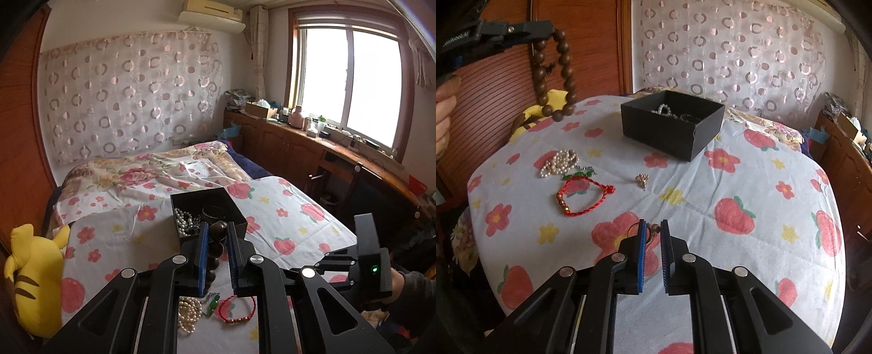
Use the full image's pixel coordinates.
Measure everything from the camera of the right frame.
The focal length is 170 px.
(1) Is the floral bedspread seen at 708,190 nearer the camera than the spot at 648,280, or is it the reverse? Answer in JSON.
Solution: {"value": "spot at 648,280"}
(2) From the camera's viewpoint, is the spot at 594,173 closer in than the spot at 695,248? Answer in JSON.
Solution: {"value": false}
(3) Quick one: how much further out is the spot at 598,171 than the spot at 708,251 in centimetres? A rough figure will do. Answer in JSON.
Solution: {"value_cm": 7}
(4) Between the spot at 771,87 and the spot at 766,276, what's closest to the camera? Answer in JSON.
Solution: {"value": "spot at 766,276"}
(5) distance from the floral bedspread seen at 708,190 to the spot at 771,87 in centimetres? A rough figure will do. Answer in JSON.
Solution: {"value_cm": 201}
